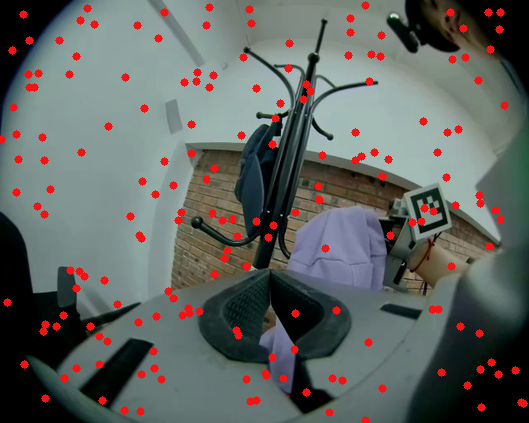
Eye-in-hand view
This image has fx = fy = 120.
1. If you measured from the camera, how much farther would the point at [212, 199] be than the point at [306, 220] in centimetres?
14.6
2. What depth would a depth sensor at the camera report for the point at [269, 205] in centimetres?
22.6
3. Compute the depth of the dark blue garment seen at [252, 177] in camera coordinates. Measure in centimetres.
20.5
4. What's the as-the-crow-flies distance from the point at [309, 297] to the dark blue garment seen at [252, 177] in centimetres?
18.3
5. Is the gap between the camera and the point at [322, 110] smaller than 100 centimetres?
yes
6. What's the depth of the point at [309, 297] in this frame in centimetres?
6.4
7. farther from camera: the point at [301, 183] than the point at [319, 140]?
yes
